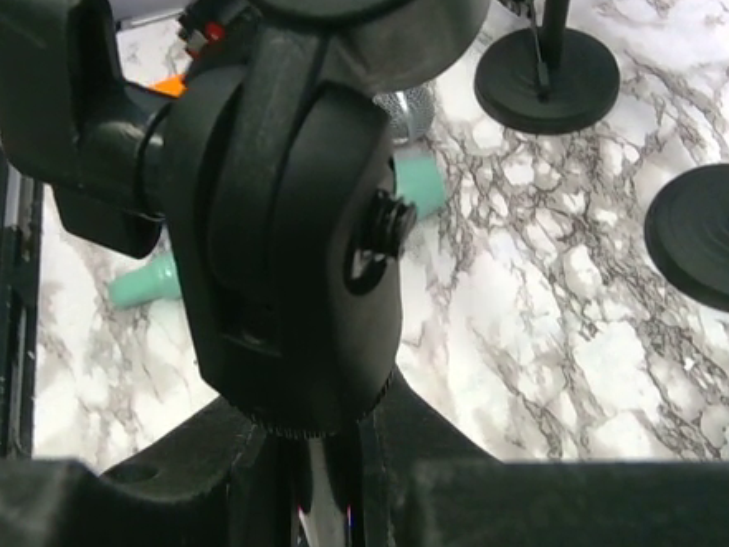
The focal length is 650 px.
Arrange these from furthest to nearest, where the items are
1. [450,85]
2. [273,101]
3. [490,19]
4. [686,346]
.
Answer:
[490,19], [450,85], [686,346], [273,101]

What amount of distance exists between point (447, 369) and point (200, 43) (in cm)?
23.1

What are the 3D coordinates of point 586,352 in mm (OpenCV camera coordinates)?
(133, 48, 393)

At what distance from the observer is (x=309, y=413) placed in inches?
2.65

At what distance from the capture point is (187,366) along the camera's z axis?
1.377 feet

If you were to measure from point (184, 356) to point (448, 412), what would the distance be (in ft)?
0.572

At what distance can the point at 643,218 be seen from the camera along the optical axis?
0.437m

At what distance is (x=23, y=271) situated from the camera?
1.582 feet

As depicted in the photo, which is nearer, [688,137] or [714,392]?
[714,392]

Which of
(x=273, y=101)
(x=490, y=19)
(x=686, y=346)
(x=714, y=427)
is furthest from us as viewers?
(x=490, y=19)

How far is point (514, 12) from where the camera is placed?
54.1cm

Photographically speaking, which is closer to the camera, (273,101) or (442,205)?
(273,101)

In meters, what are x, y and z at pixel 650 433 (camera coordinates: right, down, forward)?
(0.159, 0.089, 0.363)

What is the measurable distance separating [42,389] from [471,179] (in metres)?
0.328

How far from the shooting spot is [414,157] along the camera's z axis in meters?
0.442

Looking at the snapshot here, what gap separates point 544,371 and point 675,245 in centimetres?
11.7

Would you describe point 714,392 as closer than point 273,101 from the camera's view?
No

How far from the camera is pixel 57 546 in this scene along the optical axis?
0.033 m

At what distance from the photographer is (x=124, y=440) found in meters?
0.398

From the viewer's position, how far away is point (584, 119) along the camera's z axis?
0.480 metres

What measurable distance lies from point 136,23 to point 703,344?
0.586 metres

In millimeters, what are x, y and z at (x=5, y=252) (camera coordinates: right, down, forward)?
(-277, -17, 493)

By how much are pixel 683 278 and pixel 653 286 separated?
18 mm
